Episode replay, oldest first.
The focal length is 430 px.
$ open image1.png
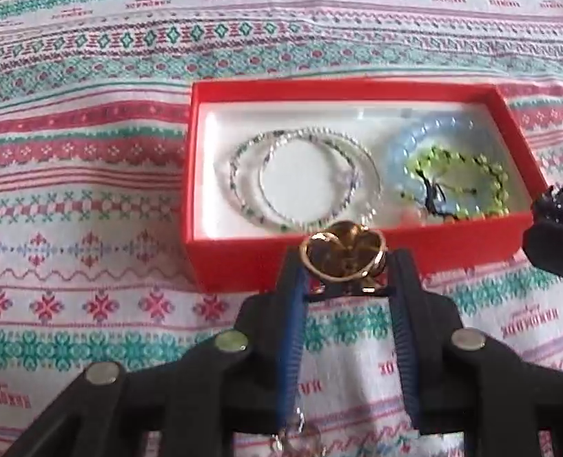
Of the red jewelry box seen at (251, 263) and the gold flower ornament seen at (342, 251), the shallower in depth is the gold flower ornament.
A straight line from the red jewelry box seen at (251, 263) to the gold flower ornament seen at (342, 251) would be 7.0 cm long.
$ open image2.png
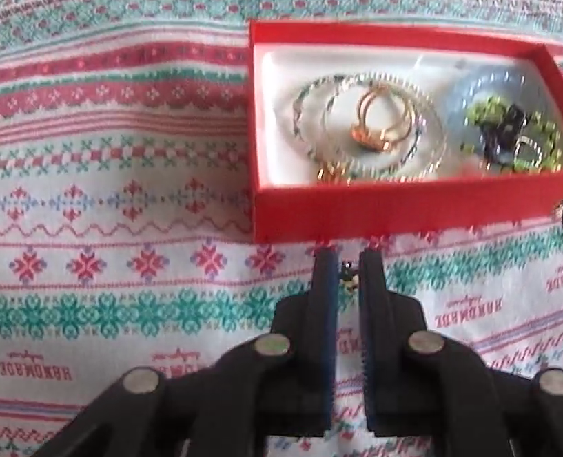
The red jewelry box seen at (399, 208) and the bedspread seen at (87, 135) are 15.9 cm apart.
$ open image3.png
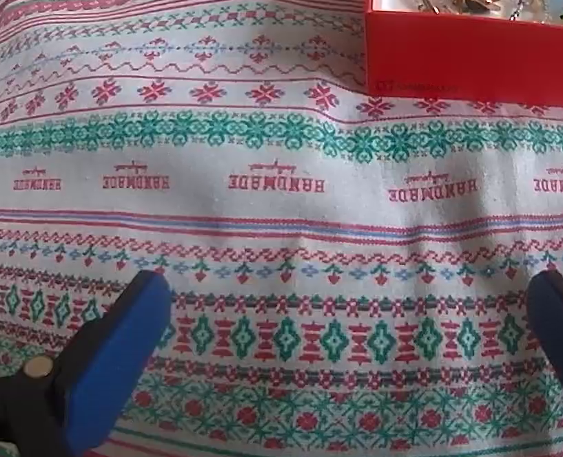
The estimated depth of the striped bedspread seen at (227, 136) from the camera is 18.8 cm.
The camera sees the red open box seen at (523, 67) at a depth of 16.3 cm.
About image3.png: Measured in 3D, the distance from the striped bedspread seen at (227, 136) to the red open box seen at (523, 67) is 14.2 cm.
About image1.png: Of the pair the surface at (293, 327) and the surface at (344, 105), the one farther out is the surface at (344, 105).
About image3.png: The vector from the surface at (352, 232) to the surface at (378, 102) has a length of 7.4 cm.
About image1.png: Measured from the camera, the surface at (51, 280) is 19.5 cm away.
